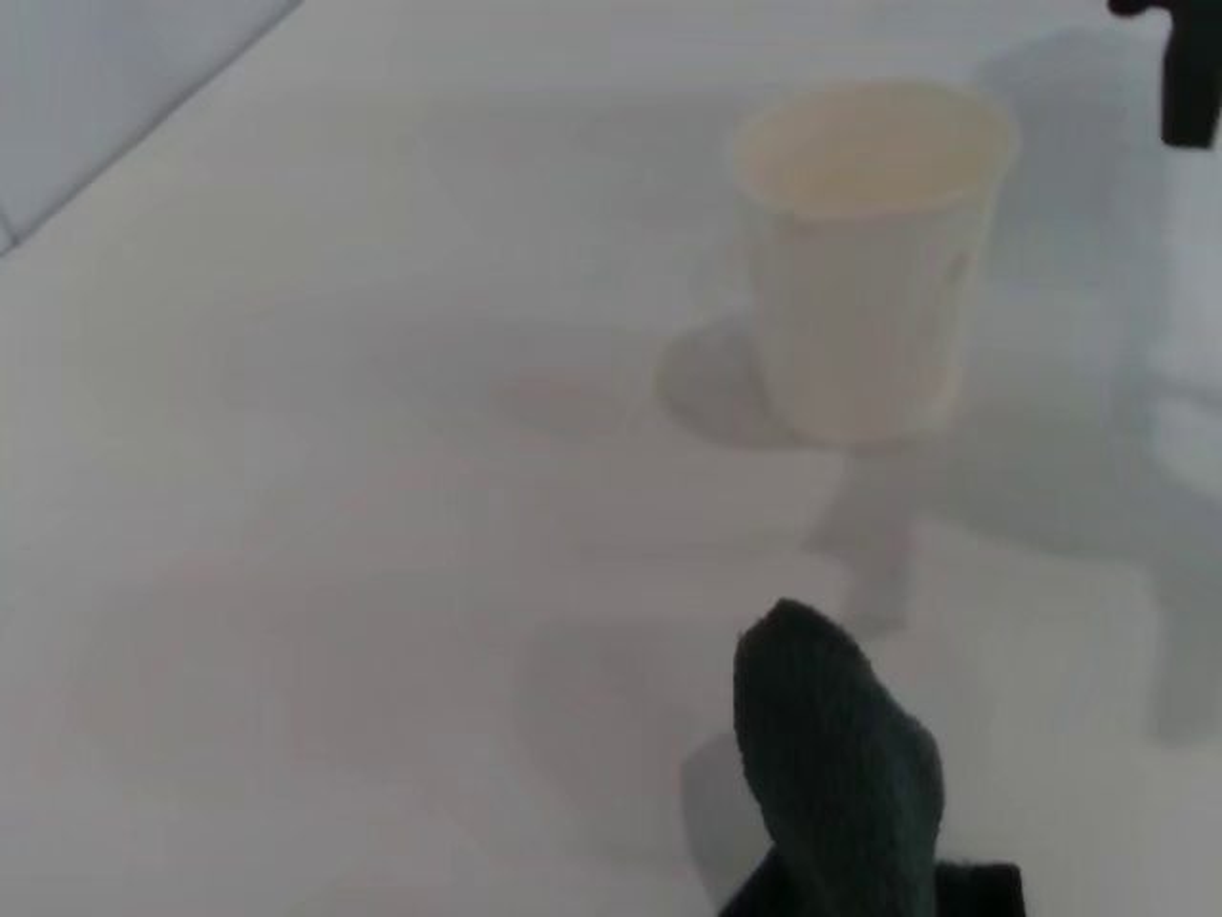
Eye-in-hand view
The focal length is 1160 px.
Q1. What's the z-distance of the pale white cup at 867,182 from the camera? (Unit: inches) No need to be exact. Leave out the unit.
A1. 13

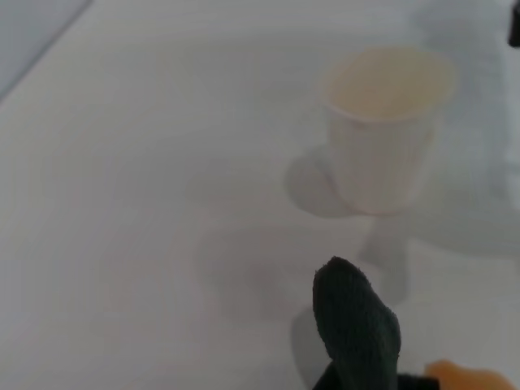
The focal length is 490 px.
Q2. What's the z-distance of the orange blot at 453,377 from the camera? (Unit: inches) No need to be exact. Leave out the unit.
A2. 9

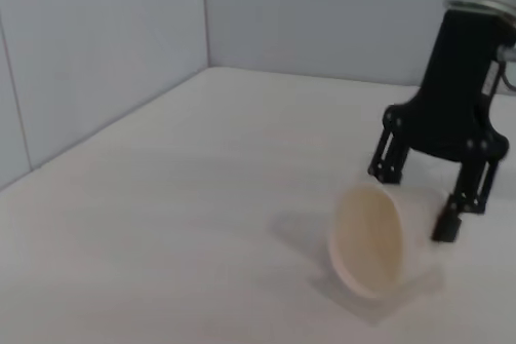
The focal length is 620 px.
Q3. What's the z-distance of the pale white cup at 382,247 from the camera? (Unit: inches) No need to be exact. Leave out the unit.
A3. 17

